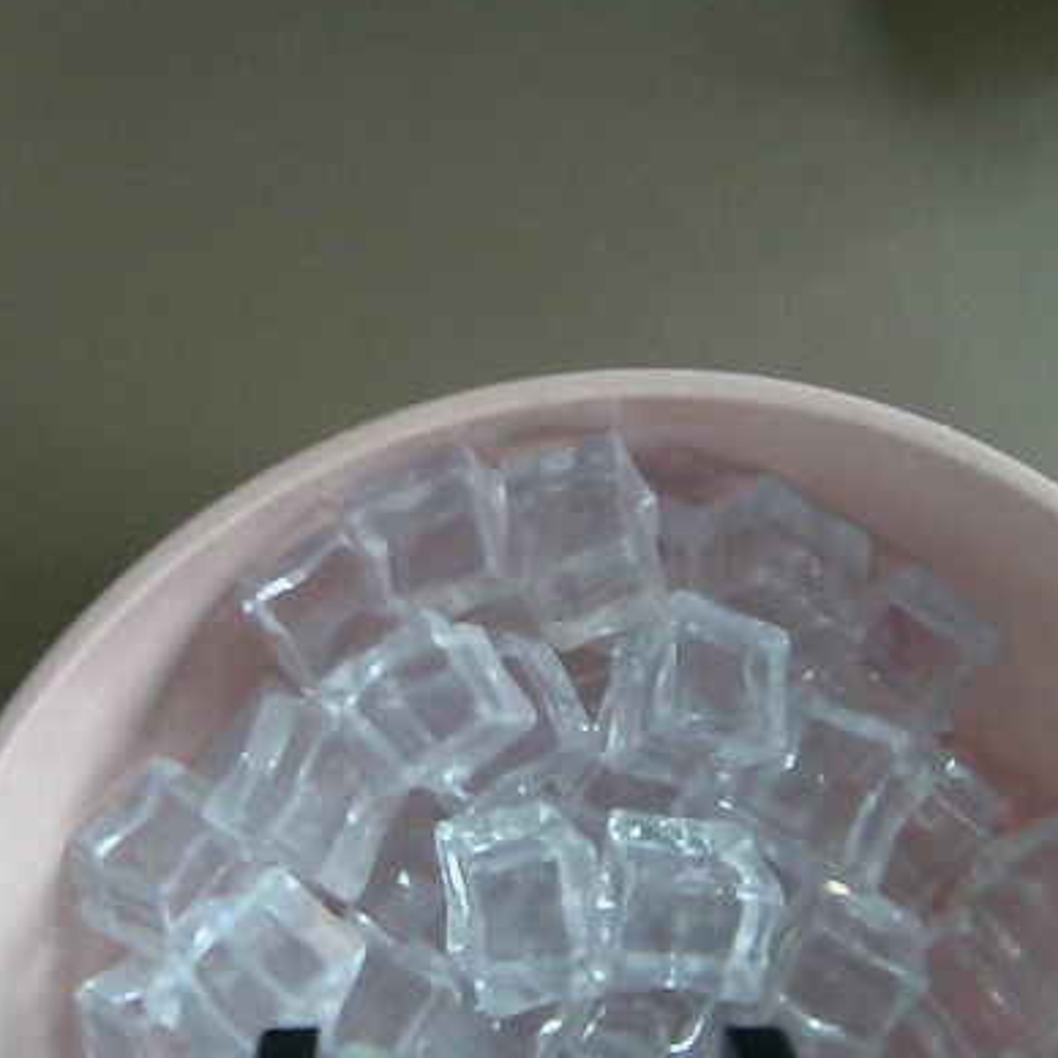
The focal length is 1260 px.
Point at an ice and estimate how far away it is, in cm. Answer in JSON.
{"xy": [522, 873], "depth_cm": 20.3}
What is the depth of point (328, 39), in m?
0.26
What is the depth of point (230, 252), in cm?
25.6
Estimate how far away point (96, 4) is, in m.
0.26
